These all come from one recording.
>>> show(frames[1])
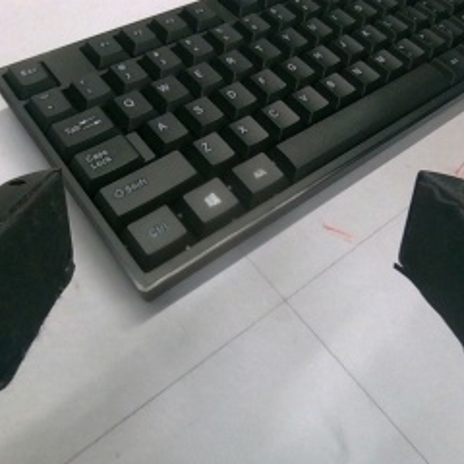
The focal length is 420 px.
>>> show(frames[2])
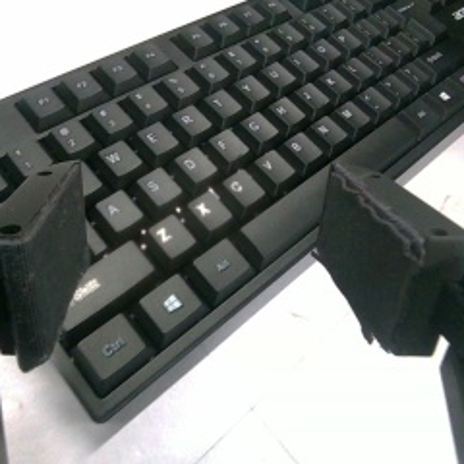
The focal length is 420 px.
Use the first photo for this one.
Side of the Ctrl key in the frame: left.
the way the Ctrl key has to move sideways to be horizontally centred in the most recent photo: right.
